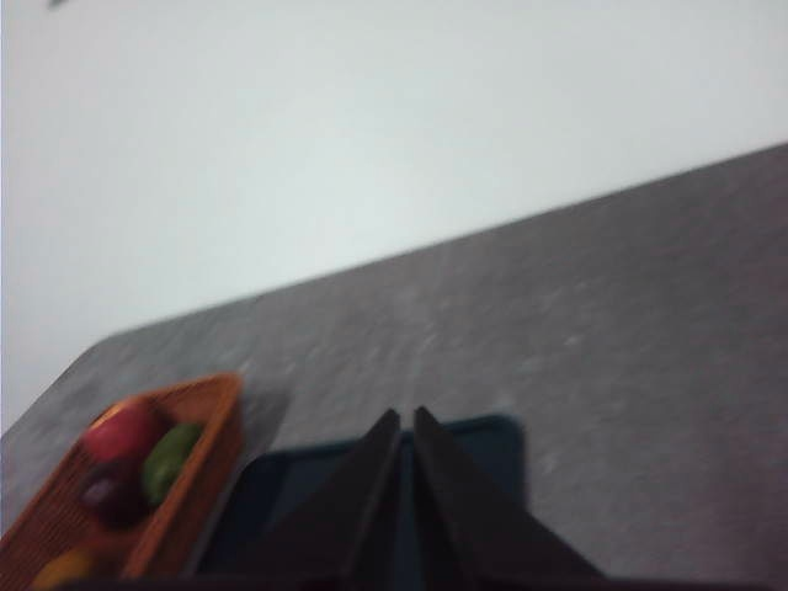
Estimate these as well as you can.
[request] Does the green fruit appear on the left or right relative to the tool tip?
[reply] Left.
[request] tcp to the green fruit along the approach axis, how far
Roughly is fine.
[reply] Around 0.30m forward.
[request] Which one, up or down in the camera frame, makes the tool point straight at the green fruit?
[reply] Should be down.
